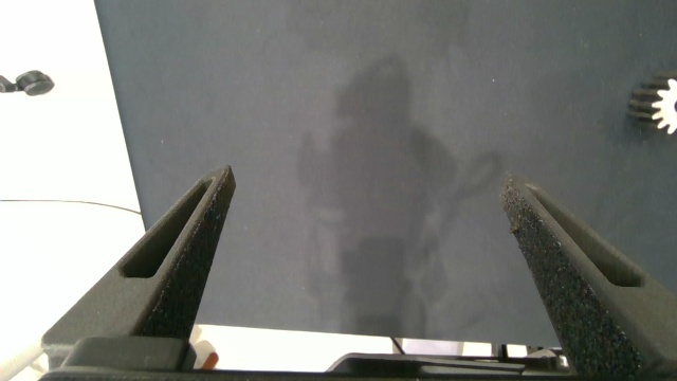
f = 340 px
Q1. Depth check: which is nearer the camera, point (525,234) or point (483,258)? Format: JSON
A1. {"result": "point (525,234)"}

Q2. Q: distance between point (310,155) and point (241,68) (inches)? Format: JSON
A2. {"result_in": 3.6}

Q3. Guess how far point (310,155) is from the lens. Answer in inches. Format: JSON
A3. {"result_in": 11.9}

Q4. Checking: how far is point (241,68) from my camera right now (inches)? Format: JSON
A4. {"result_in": 11.2}

Q5. how far is it point (135,40) to point (483,258)
Answer in inches. Format: JSON
A5. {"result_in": 14.2}

Q6. Give the depth of point (491,38) relative to the camera. Answer in inches. Format: JSON
A6. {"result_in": 10.2}

